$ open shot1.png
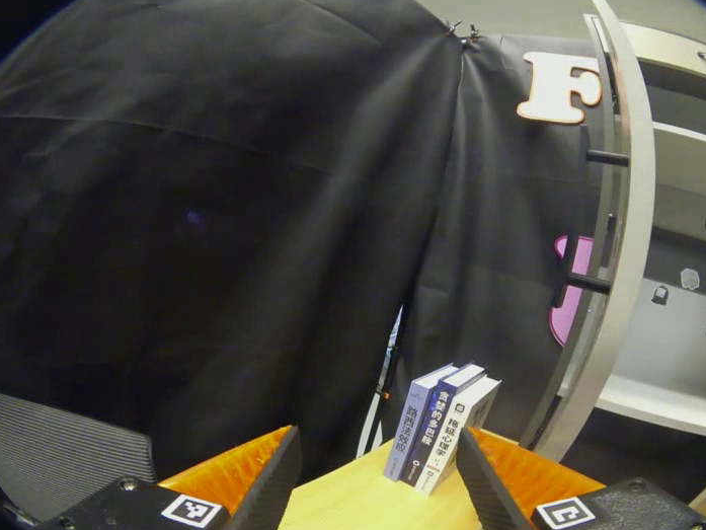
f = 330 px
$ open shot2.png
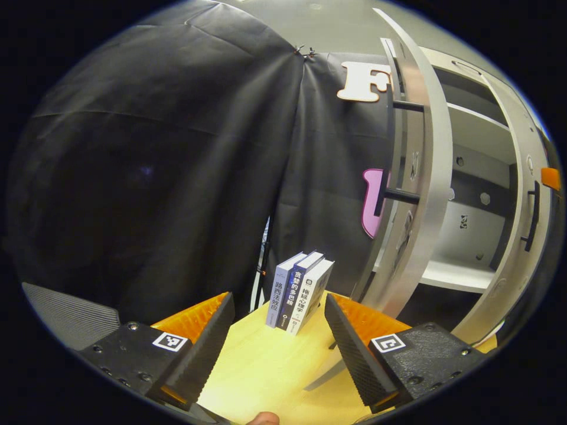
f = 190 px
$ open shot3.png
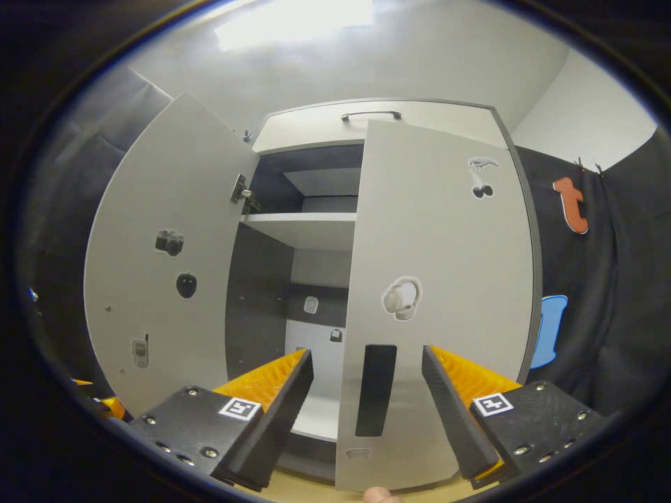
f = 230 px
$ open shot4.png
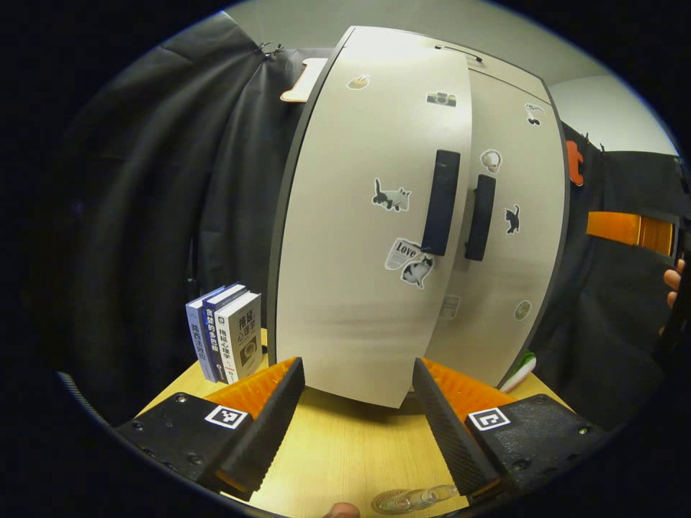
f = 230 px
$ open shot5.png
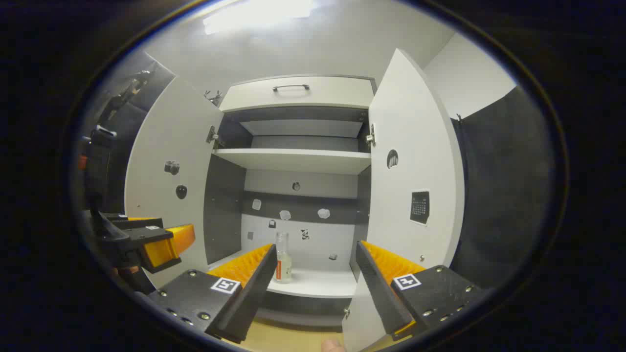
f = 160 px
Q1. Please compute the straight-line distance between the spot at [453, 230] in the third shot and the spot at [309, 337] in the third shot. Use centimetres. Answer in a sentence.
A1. It's about 50.6 cm.

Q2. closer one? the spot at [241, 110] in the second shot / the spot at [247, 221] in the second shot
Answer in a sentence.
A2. The spot at [241, 110] in the second shot sits closer.

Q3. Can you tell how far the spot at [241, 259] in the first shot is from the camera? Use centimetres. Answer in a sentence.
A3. That's 48.3 cm.

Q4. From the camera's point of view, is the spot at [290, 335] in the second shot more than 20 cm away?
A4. Yep.

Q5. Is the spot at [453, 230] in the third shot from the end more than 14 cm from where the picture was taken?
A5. Yep.

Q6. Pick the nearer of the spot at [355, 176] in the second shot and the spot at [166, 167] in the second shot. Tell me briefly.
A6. The spot at [166, 167] in the second shot, I think.

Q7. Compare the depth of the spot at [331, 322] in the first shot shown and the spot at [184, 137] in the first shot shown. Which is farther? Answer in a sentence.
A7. It's the spot at [331, 322] in the first shot shown.

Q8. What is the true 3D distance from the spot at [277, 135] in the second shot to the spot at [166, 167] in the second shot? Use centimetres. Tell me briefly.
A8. About 44.7 cm.

